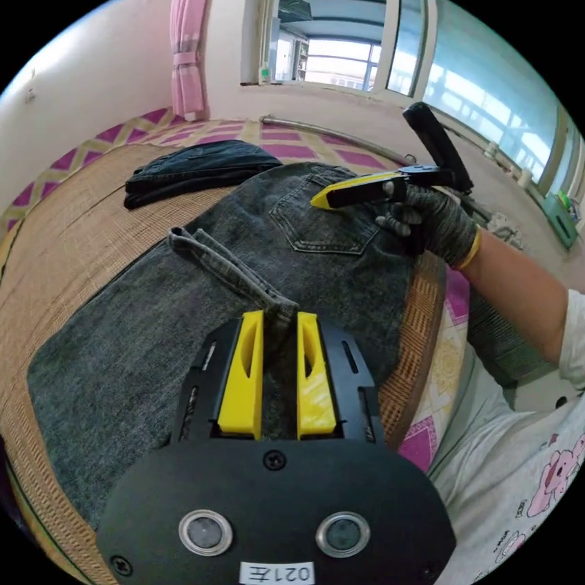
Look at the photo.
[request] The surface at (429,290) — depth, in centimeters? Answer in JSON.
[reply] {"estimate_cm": 23.6}
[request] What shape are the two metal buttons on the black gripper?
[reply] Round
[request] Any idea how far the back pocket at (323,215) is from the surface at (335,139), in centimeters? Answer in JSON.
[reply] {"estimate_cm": 87.0}
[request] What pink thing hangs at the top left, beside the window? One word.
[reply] Curtain
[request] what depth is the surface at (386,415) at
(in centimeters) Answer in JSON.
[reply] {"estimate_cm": 14.2}
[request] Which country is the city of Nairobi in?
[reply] Kenya
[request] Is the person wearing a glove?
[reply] Yes, a grey one
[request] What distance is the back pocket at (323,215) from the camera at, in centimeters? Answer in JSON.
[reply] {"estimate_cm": 24.4}
